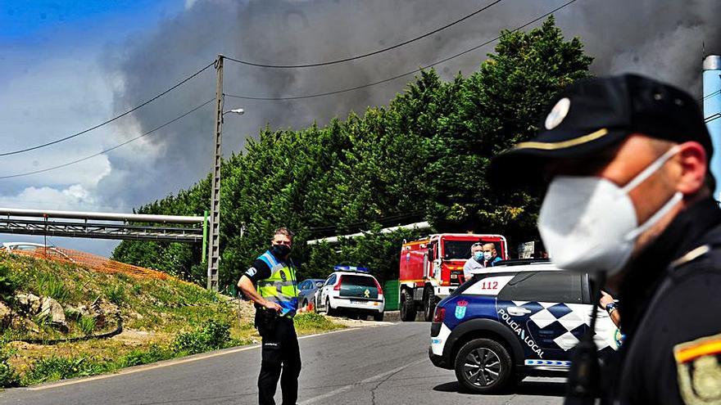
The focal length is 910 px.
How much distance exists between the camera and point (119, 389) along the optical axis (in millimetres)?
11891

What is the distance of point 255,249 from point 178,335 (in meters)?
37.2

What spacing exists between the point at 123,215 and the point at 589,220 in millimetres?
74885

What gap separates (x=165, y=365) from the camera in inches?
609

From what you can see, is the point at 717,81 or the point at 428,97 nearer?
the point at 717,81

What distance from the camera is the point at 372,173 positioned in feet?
153

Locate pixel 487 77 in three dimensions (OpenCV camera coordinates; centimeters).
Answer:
(497, -492, 3553)

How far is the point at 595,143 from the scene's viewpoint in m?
1.41

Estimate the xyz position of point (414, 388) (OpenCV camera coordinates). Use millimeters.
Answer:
(685, 2374, 11555)

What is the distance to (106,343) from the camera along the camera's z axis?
63.4ft

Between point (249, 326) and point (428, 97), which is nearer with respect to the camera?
point (249, 326)

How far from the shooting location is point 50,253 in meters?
25.8

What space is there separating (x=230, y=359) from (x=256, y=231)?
136 ft

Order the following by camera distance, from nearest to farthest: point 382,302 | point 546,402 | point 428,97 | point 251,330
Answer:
point 546,402 < point 251,330 < point 382,302 < point 428,97

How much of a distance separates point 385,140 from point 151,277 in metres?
20.6

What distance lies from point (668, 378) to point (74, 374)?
555 inches

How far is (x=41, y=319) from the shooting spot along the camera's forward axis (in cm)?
1889

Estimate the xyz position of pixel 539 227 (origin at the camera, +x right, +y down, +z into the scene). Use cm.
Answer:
(31, 4, 155)

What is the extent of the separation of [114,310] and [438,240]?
1001 cm

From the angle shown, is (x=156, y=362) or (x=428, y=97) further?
(x=428, y=97)

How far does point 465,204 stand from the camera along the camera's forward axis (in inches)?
1410

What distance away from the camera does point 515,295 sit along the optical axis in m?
11.0

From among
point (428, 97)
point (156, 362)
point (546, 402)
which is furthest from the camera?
point (428, 97)
